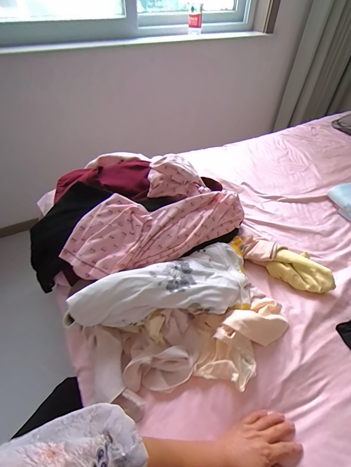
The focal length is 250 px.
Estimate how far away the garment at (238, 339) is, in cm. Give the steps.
Edges: (195, 324), (288, 324)
Actual span ≈ 20.4 cm
Span in the image = 288 - 195 = 93 px
Distance = focal length · actual span / span in the image = 250 · 20.4 / 93 = 54.8 cm
